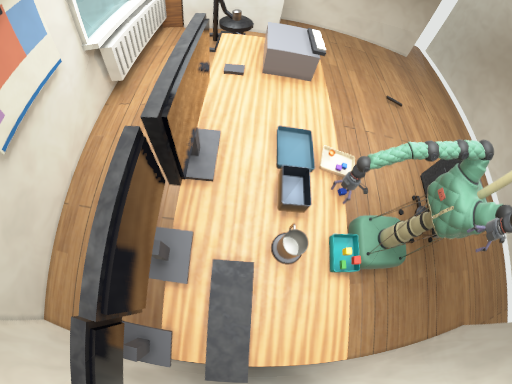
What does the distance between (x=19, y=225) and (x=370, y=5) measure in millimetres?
5381

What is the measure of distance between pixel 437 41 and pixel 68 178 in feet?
23.987

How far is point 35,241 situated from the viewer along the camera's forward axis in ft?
4.168

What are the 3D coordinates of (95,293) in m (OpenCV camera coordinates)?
(-0.323, 0.204, 0.366)

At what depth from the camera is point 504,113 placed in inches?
88.38

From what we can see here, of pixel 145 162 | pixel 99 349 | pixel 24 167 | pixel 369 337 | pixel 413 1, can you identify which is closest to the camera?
pixel 99 349

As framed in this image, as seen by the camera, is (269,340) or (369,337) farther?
(369,337)

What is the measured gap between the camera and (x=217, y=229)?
1050 millimetres

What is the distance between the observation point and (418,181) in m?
2.279

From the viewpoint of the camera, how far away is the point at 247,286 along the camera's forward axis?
0.943 meters

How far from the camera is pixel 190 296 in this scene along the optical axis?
91.3cm

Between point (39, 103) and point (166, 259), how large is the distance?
5.313 feet

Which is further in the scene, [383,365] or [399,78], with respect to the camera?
[399,78]

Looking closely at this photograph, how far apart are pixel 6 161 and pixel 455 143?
2.626m

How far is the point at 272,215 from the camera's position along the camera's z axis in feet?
3.644

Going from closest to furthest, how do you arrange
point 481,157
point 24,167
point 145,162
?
point 145,162
point 481,157
point 24,167

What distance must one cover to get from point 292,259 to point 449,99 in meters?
4.830

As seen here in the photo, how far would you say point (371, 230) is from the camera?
1.738m

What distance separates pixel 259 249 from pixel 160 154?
612 mm

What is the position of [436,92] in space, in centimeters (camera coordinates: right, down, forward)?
(343.5, -189.4, 327.4)

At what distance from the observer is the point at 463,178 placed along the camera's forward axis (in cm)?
88.8

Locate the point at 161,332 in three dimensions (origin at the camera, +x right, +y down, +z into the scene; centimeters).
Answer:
(-39.4, 58.6, 80.7)
